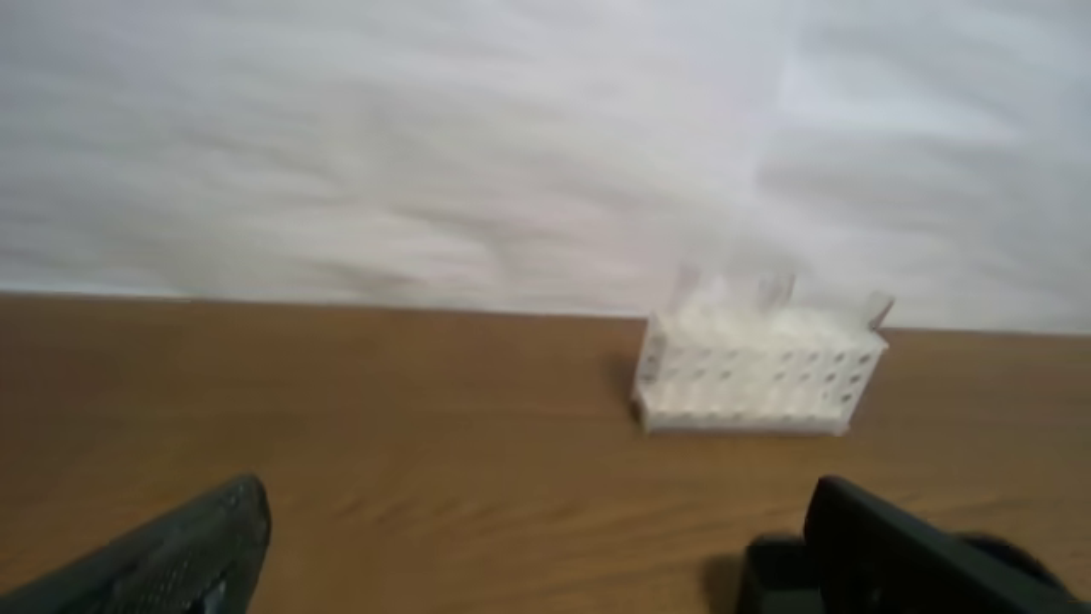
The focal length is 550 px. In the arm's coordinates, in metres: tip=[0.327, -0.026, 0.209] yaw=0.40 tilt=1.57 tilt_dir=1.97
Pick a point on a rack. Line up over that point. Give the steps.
Rack: at (757, 369)
Going straight down, the gripper lands: below the image
Offset right in the image ≈ 0.186 m
Offset up in the image ≈ 0.308 m
Image right, in the arm's axes = (cos(yaw), sin(yaw)) = (cos(0.40), sin(0.40)) = (0.921, 0.389)
Image up, in the arm's axes = (-sin(yaw), cos(yaw)) = (-0.389, 0.921)
Move = offset right · image right + offset up · image up = 0.186 · (0.921, 0.389) + 0.308 · (-0.389, 0.921) = (0.051, 0.356) m
Target = tip + move = (0.327, -0.026) + (0.051, 0.356) = (0.378, 0.330) m
Distance to move = √(0.051² + 0.356²) = 0.360 m
Lined up already (within 0.02 m)? 0.360 ≥ 0.02, so no
